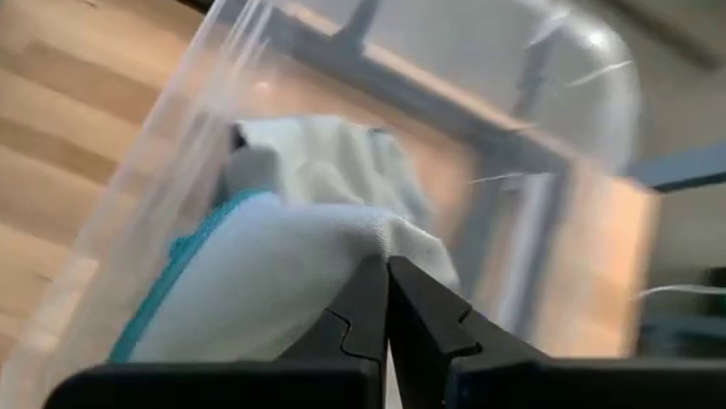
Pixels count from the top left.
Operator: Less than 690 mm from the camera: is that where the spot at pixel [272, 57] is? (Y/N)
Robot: Y
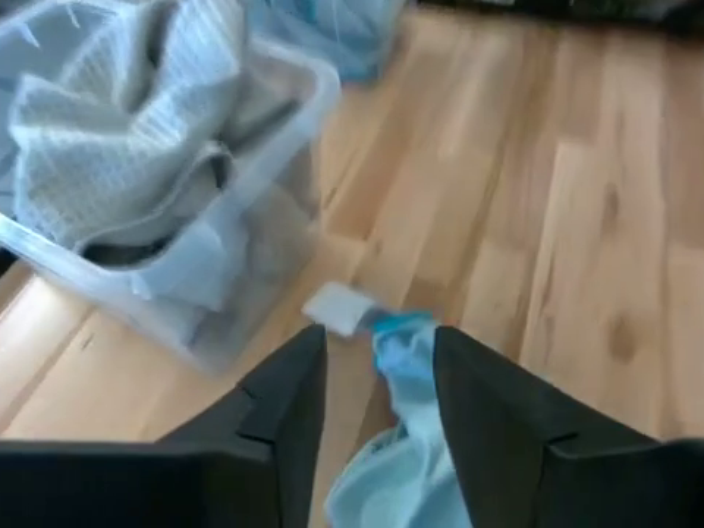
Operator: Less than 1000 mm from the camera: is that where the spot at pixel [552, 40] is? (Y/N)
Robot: Y
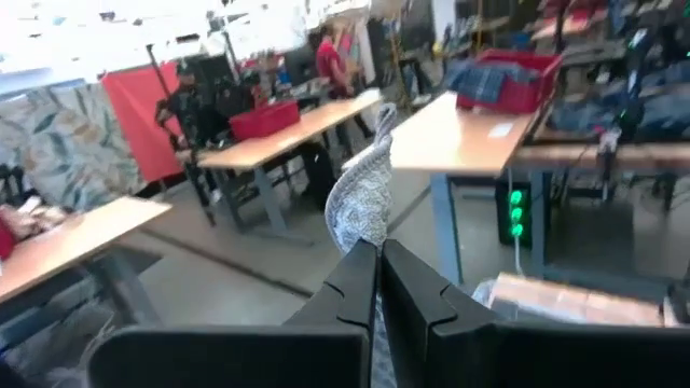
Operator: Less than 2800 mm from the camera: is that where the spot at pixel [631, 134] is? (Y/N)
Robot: Y
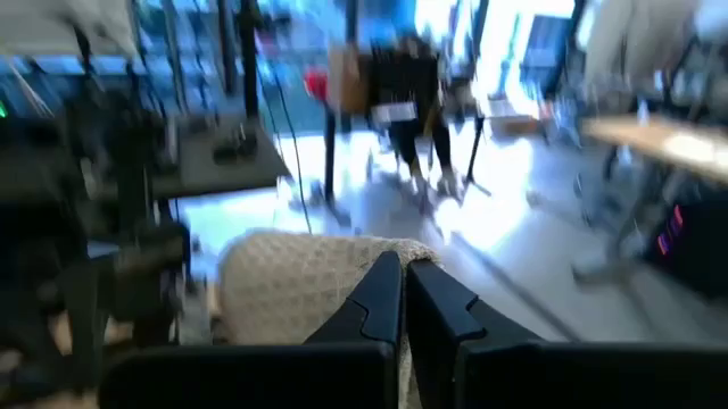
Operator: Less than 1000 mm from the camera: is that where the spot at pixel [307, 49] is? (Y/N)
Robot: N
